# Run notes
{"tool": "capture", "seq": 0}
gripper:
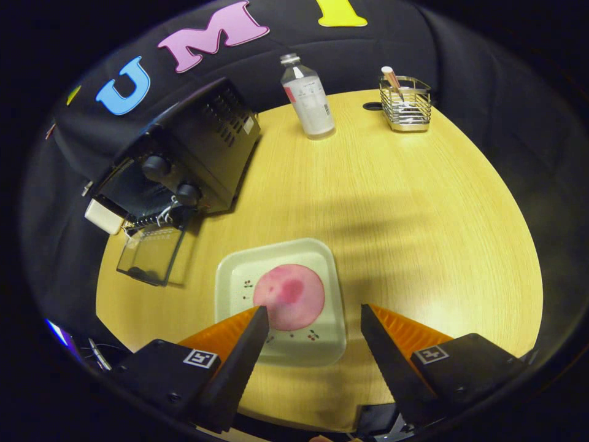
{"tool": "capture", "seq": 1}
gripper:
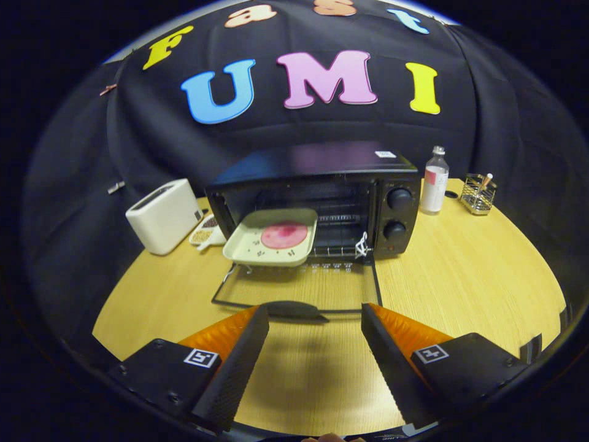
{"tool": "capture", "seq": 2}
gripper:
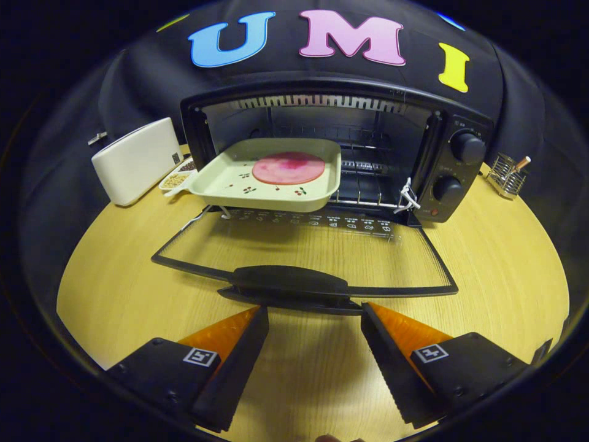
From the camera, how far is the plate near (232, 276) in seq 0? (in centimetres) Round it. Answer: 25 centimeters.
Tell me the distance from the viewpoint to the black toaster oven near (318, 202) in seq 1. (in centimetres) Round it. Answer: 46 centimeters.
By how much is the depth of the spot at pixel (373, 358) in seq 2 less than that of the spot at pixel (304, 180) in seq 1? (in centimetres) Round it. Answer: 14 centimeters.
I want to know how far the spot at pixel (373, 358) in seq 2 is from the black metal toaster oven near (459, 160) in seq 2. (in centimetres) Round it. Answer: 24 centimeters.
